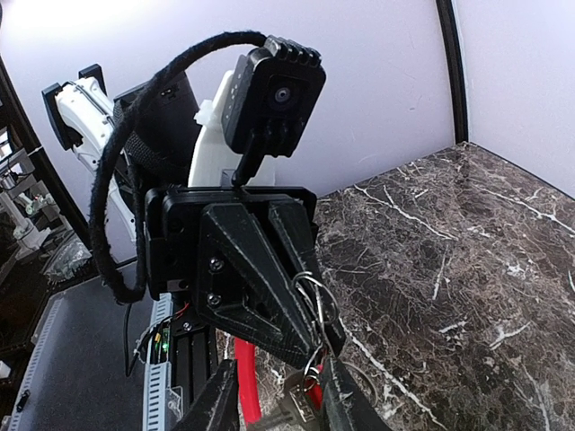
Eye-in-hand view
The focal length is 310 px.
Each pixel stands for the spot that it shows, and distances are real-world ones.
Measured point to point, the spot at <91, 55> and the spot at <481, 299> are 80 cm apart.
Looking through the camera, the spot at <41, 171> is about 54 cm away.
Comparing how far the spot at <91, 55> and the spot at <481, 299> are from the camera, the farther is the spot at <91, 55>.
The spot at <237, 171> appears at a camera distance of 16 cm.
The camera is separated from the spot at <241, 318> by 14 cm.
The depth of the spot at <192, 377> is 40 cm.
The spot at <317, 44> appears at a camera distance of 58 cm.
